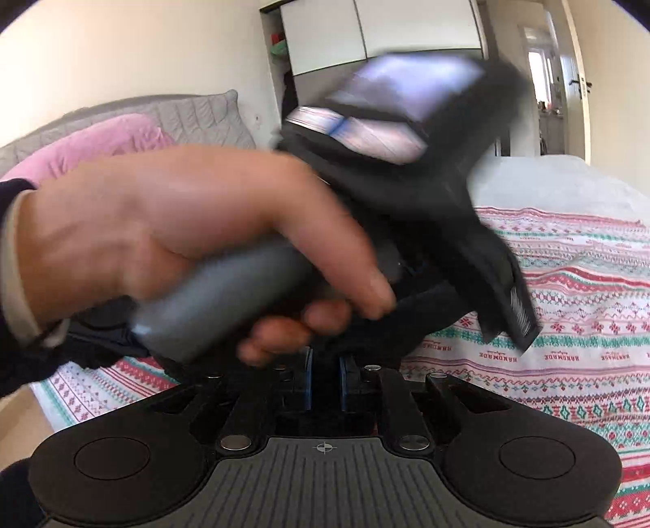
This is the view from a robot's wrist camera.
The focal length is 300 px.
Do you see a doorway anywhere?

Yes

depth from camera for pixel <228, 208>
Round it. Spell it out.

Seven centimetres

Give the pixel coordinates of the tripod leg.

No tripod leg in view

